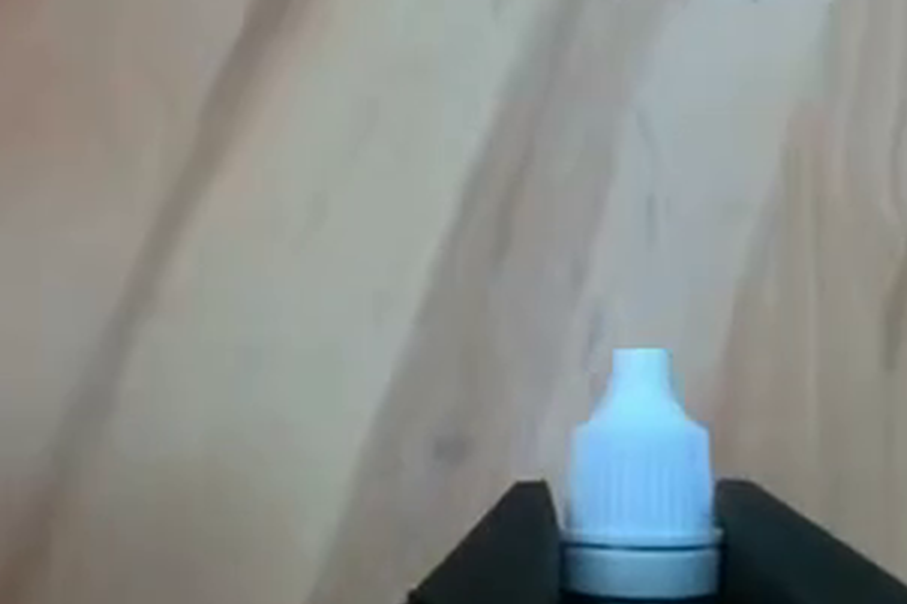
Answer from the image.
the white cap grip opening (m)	0.013
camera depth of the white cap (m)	0.093
